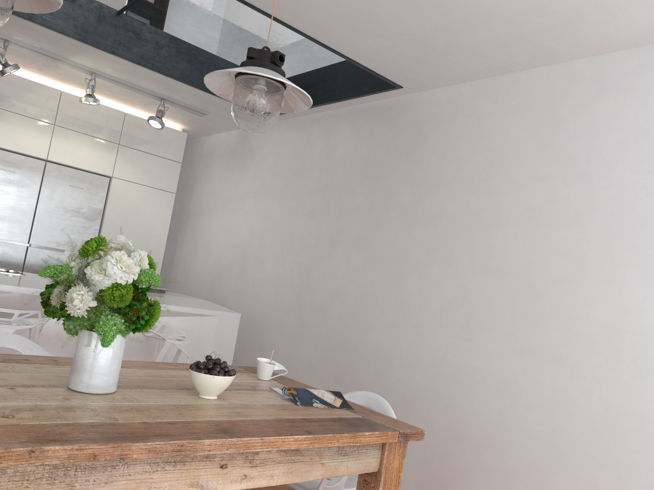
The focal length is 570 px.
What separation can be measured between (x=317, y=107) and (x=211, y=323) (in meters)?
1.83

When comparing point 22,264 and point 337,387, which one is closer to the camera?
point 337,387

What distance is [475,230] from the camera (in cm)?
318

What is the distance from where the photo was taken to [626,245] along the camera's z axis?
2.55 m

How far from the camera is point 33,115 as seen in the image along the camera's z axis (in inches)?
187

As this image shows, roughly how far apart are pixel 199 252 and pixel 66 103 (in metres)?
1.77

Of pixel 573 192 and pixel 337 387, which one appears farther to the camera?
pixel 337 387

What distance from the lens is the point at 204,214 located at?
562 centimetres

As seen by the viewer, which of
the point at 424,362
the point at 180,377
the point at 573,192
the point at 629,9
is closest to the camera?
the point at 180,377

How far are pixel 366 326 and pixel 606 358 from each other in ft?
4.97

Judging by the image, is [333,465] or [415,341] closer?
[333,465]

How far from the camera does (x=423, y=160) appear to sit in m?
3.57

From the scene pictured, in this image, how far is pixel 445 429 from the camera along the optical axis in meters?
3.09

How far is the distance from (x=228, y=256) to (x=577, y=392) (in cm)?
330

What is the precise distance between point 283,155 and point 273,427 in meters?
3.46

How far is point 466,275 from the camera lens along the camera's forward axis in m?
3.16

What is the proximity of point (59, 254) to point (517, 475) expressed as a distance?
160 inches

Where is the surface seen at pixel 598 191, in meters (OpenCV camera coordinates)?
(1.29, -0.26, 2.69)

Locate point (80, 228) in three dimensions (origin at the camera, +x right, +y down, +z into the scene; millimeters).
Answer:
(-2192, -151, 5042)

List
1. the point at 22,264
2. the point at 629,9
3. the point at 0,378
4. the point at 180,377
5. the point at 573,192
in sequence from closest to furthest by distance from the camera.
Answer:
the point at 0,378 < the point at 180,377 < the point at 629,9 < the point at 573,192 < the point at 22,264

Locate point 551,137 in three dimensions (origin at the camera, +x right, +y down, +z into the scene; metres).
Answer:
(1.16, -0.56, 2.93)

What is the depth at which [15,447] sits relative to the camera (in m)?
1.06

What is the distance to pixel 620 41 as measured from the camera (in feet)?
8.71
